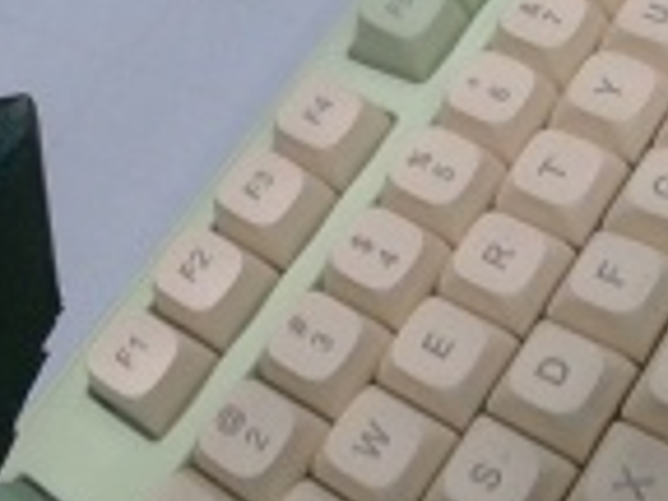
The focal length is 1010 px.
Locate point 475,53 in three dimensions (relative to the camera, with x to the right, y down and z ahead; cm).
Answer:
(2.7, -3.7, 18.9)

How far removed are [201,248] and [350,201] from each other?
0.029 metres

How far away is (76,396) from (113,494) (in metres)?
0.022

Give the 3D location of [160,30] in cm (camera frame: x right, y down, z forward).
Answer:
(-4.9, -6.3, 28.5)

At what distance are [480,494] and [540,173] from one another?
0.057 m

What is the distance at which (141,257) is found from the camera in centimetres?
24.1

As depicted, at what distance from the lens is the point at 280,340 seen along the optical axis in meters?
0.170

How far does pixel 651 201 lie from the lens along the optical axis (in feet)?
0.540

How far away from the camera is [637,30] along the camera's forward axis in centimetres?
18.3

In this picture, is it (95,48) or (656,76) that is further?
(95,48)

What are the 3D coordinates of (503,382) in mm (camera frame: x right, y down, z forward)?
(27, 21, 159)

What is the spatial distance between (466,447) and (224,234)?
6.2 centimetres

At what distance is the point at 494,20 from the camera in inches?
7.87

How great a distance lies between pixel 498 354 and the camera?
0.163 meters

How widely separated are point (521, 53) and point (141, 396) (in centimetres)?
9.4

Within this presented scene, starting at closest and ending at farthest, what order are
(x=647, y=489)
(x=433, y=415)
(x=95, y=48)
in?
(x=647, y=489) < (x=433, y=415) < (x=95, y=48)

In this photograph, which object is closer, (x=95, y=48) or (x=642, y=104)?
(x=642, y=104)

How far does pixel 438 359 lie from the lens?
163mm

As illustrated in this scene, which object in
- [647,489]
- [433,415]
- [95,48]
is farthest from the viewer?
[95,48]

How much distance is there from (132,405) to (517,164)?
0.079 meters

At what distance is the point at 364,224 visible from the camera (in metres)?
0.177

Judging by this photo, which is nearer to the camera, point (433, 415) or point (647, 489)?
point (647, 489)

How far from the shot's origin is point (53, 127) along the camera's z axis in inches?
10.97
